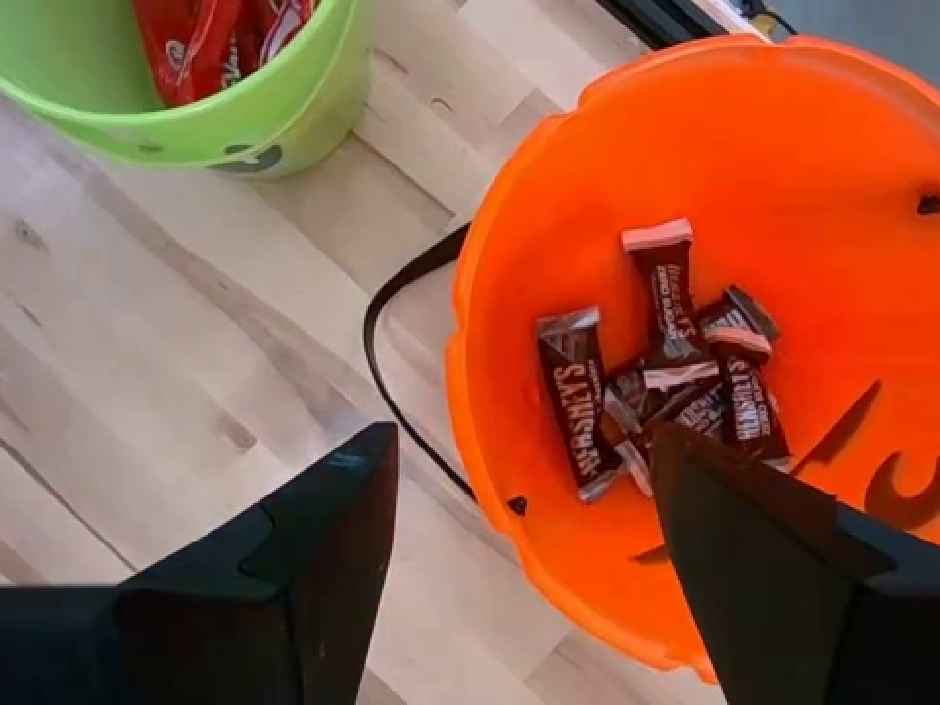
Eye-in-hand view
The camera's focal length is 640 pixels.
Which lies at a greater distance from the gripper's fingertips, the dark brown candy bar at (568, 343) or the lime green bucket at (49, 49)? The lime green bucket.
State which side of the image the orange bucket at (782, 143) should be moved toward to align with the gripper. Left.
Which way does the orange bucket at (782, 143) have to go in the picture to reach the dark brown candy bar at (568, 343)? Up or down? Down.
